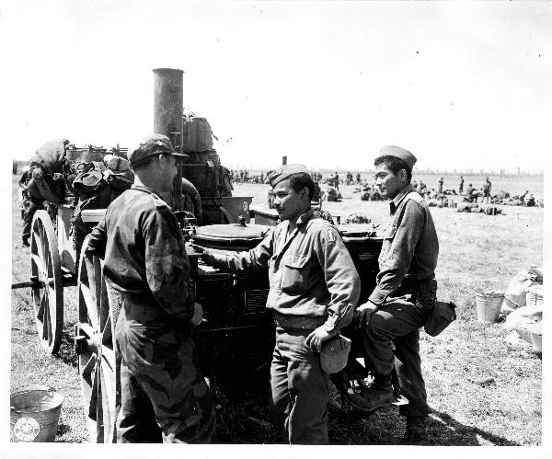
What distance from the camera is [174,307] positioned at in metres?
2.72

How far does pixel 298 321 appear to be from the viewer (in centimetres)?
304

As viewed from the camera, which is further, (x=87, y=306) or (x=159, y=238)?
(x=87, y=306)

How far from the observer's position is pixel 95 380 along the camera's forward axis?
12.6 ft

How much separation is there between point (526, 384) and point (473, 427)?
3.84ft

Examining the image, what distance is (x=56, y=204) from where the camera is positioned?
219 inches

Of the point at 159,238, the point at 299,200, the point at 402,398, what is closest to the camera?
the point at 159,238

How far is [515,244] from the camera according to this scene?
14.6 m

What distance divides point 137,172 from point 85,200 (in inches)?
67.8

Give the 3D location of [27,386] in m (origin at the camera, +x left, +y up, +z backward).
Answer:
(1.88, -1.19, -4.04)

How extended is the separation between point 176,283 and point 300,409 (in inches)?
41.2

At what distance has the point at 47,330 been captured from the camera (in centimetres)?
572

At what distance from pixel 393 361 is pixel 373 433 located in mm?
1019

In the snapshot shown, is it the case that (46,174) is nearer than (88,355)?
No

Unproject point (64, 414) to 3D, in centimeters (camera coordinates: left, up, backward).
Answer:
(172, -150, -435)

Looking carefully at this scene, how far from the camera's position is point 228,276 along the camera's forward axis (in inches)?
133

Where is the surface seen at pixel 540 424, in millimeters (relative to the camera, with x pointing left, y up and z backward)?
(-2156, -1590, -4363)

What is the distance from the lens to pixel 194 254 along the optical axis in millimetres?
3127

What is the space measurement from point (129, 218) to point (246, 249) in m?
1.09

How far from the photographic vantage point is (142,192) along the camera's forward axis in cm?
285

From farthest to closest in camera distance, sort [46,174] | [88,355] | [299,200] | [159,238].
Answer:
[46,174], [88,355], [299,200], [159,238]

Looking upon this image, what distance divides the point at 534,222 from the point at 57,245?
1976 centimetres

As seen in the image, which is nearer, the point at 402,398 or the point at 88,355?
the point at 402,398
